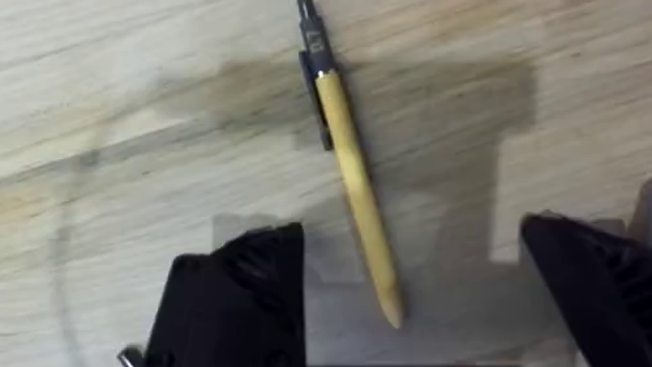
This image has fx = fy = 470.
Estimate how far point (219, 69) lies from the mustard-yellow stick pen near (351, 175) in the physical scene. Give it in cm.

Approx. 7.4 centimetres.

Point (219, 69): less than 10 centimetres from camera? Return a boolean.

False

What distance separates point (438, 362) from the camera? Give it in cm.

Approx. 21.6 centimetres.

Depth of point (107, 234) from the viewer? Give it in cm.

Approx. 21.4 centimetres.

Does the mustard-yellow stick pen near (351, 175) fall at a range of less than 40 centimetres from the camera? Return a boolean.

True

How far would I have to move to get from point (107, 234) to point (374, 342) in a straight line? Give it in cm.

Approx. 13.2 centimetres.

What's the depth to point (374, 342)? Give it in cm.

Approx. 21.5 centimetres.

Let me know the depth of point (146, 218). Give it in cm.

Approx. 21.4 centimetres.

